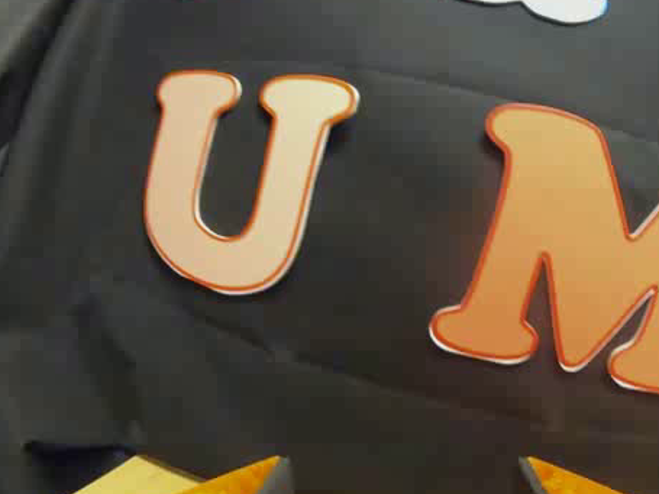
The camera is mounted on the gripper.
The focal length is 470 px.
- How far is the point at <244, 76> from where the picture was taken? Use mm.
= 579
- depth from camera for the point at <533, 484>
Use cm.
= 11.1
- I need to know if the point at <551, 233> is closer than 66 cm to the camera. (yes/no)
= Yes
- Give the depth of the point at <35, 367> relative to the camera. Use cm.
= 62.0
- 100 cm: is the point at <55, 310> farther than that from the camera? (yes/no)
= No
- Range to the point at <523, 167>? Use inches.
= 18.3
